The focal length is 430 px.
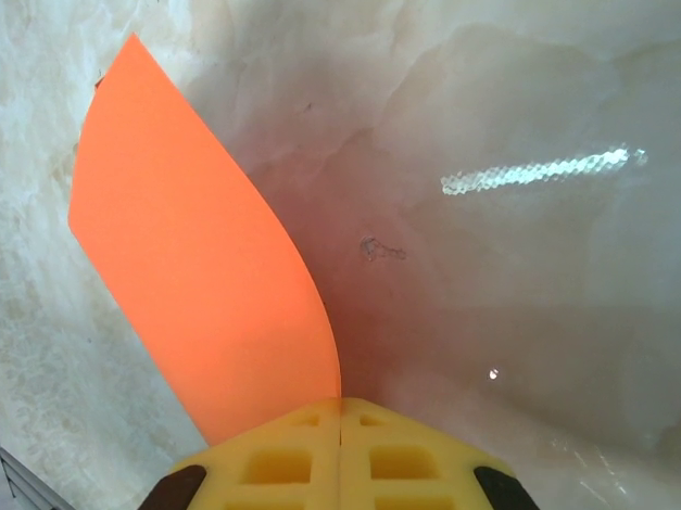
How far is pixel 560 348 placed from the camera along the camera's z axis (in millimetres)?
90

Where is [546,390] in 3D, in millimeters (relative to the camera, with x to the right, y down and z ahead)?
(46, 30, 94)

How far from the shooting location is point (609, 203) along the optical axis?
0.079 meters

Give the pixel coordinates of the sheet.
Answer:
(199, 285)

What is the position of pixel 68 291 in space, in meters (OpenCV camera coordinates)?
(-0.170, 0.023, 0.265)

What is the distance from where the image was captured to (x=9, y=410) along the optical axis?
46.8 centimetres

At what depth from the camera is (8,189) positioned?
0.962 feet

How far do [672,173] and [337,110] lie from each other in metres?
0.074

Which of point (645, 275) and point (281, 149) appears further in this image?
point (281, 149)

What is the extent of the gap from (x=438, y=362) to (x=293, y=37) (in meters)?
0.095

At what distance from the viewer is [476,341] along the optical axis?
102mm

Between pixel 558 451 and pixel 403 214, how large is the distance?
0.215 feet

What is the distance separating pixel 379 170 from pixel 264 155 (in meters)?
0.042

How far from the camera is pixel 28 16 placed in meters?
0.211

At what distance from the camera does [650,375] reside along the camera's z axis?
0.267 ft

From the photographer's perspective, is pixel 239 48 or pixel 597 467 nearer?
pixel 597 467

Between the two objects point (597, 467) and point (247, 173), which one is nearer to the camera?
point (597, 467)

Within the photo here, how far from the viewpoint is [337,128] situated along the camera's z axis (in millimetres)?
113
